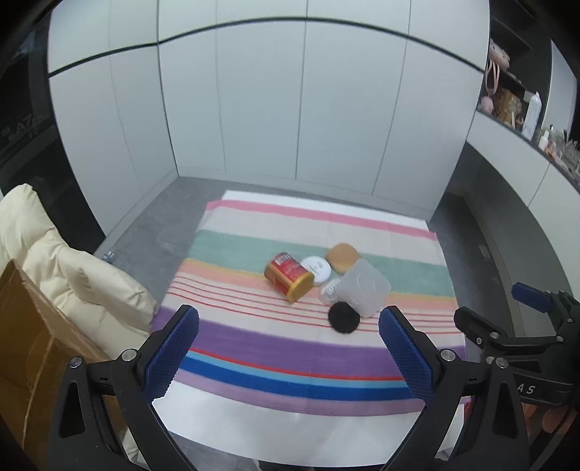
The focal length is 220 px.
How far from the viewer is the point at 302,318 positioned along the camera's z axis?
0.340 metres

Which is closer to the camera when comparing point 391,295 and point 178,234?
point 391,295

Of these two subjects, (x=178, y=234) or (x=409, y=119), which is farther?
(x=178, y=234)

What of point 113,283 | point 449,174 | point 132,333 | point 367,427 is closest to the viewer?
point 367,427

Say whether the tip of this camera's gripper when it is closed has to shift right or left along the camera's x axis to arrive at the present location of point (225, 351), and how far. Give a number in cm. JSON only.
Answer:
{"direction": "left", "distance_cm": 9.4}

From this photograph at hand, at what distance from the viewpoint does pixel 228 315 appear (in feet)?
1.101

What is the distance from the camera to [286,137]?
3.702 ft

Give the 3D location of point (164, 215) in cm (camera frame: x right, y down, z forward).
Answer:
(-75.4, -17.8, 119.1)

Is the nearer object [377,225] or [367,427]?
[367,427]

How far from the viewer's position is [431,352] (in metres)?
0.065

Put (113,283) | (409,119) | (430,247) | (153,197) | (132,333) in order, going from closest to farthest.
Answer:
(113,283) → (132,333) → (430,247) → (409,119) → (153,197)

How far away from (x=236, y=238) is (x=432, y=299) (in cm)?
41.9

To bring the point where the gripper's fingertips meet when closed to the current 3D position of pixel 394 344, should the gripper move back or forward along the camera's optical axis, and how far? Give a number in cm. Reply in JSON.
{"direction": "back", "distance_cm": 4.2}

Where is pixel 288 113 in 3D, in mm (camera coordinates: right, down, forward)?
(-3, -686, 1025)

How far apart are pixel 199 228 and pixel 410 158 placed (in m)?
1.105

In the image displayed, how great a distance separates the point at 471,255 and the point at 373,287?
4.198ft

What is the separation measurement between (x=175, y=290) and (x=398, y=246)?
46.5 centimetres

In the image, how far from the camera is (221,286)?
37.2cm

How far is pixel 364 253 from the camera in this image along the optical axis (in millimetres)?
439

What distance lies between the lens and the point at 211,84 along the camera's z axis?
957 millimetres

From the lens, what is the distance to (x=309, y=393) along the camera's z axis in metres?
0.259

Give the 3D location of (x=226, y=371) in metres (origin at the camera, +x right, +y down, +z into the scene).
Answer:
(-0.090, 0.182, 0.274)

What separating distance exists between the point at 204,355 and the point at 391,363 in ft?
0.940

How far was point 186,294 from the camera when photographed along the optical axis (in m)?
0.353

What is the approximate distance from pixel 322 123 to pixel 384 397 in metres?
1.153

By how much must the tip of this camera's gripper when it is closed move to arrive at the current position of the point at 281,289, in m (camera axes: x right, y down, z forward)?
(-0.011, 0.035, 0.213)

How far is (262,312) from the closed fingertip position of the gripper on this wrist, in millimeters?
230
